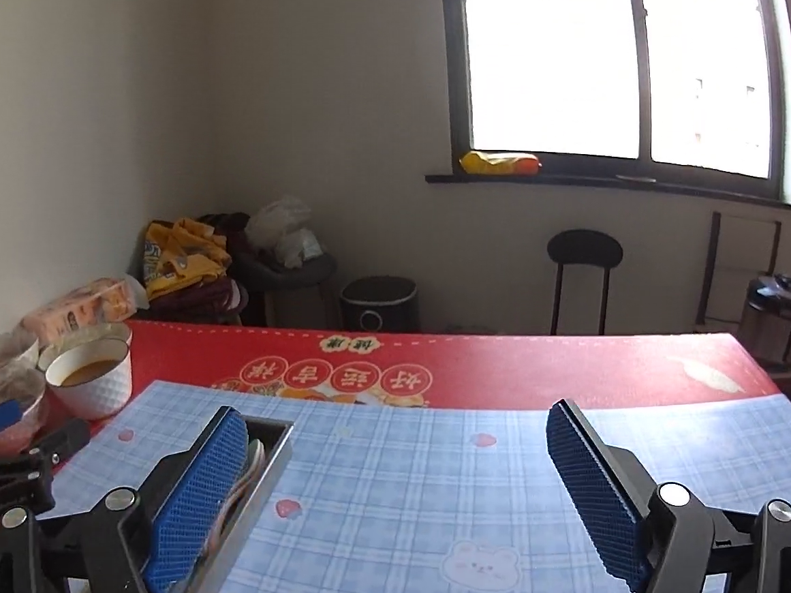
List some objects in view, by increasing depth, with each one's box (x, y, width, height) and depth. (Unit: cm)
white bowl: [45, 338, 87, 83], 46.9 cm
red tablecloth: [131, 321, 647, 89], 59.4 cm
white bowl: [37, 322, 95, 49], 68.1 cm
yellow bag: [143, 218, 89, 83], 104.5 cm
white plastic bag: [275, 228, 48, 41], 118.9 cm
white plastic bag: [245, 196, 66, 55], 119.0 cm
black chair: [547, 229, 76, 106], 120.9 cm
black trash can: [340, 276, 80, 57], 121.2 cm
yellow plastic package: [459, 150, 81, 25], 125.7 cm

